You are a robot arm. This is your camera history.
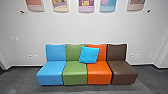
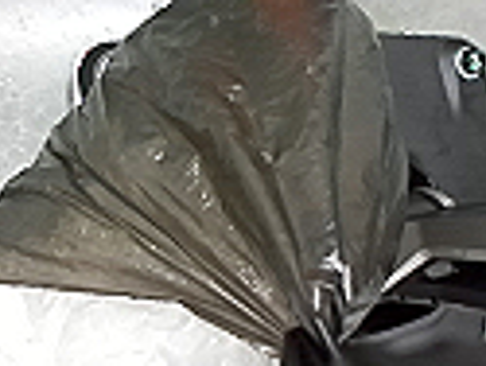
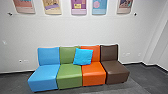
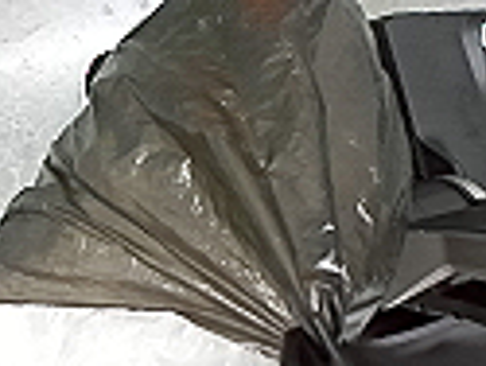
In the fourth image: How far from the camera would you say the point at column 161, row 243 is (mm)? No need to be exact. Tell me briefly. 143 millimetres, roughly.
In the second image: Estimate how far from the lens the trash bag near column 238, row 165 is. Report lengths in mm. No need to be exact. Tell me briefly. It's about 147 millimetres away.
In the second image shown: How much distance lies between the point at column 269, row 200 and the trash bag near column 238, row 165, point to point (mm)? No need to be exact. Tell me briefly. Roughly 21 millimetres.
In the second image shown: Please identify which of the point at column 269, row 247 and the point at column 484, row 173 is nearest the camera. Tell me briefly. The point at column 269, row 247 is closer.
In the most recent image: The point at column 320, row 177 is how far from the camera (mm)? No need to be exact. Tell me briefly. Roughly 143 millimetres from the viewpoint.
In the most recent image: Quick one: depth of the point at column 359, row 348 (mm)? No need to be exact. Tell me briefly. It's about 234 millimetres away.
